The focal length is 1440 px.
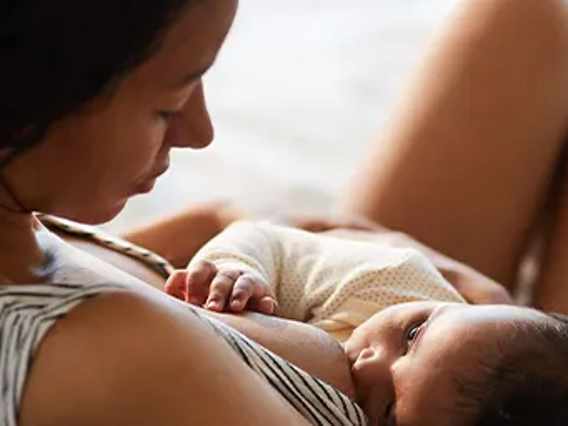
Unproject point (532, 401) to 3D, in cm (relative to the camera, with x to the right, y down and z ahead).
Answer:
(16, 12, 91)

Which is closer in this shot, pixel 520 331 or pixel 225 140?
pixel 520 331

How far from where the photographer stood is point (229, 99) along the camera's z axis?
198 cm

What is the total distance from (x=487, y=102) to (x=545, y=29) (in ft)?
0.35

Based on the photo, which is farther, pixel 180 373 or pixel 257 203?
pixel 257 203

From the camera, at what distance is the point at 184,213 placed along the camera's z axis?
4.58 feet

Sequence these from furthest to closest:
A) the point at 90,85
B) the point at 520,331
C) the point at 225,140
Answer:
the point at 225,140
the point at 520,331
the point at 90,85

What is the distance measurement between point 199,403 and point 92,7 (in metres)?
0.22

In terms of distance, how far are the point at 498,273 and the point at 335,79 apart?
0.67 meters

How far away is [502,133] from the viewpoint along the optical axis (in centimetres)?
143

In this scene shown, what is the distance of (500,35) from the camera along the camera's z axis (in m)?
1.48

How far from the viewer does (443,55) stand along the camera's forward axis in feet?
4.91

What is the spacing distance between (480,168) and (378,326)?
1.37ft

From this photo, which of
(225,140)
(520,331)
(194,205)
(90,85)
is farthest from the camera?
(225,140)

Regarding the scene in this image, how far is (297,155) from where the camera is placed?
1898mm

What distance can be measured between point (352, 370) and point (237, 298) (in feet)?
0.32

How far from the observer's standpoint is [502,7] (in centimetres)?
150

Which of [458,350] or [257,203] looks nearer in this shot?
[458,350]

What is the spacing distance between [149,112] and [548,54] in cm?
76

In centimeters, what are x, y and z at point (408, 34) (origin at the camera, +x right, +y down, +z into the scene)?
(19, -27, 219)

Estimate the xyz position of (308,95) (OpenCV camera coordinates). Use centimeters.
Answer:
(3, -16, 201)

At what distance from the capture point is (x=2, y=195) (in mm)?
839

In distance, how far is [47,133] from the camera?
30.5 inches
